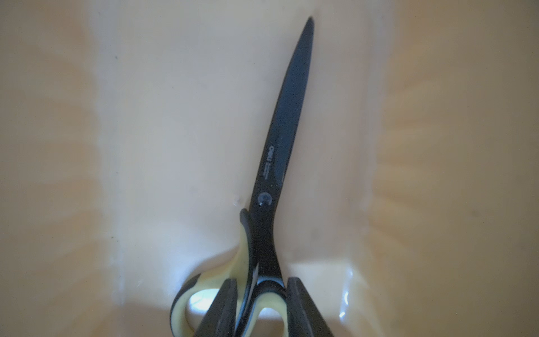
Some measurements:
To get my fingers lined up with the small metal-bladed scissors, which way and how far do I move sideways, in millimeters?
The arm's lateral step to align the jaws with the small metal-bladed scissors is 5 millimetres to the left.
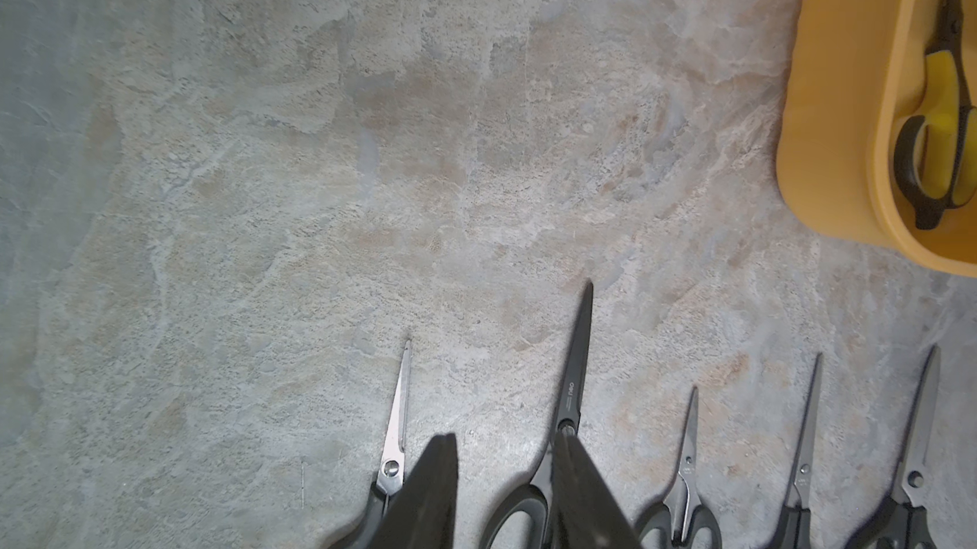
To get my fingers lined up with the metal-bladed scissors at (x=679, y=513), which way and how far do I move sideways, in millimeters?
The arm's lateral step to align the jaws with the metal-bladed scissors at (x=679, y=513) is 98 millimetres to the right.
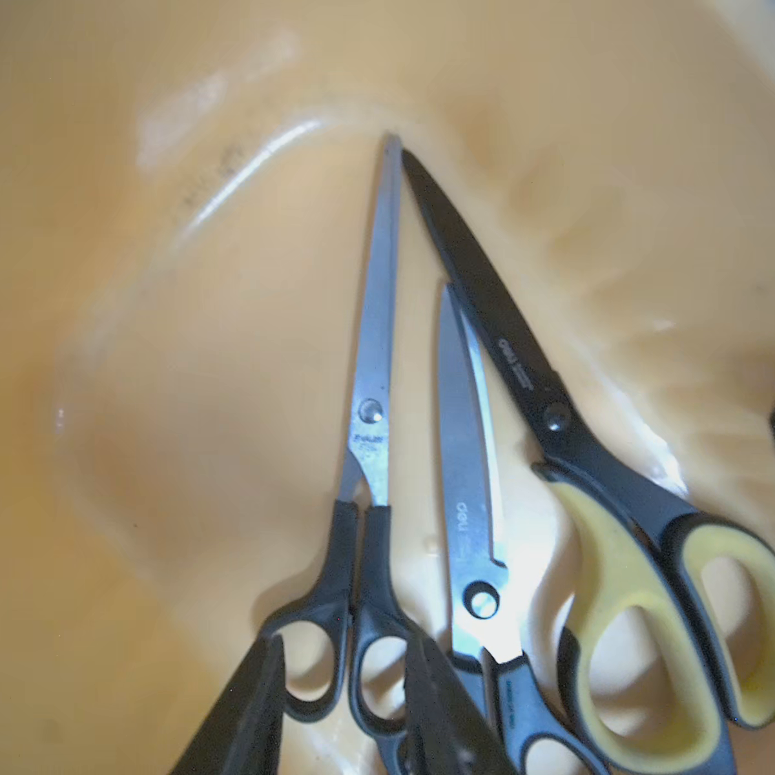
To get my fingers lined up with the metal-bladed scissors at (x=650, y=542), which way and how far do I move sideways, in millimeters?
The arm's lateral step to align the jaws with the metal-bladed scissors at (x=650, y=542) is 84 millimetres to the right.
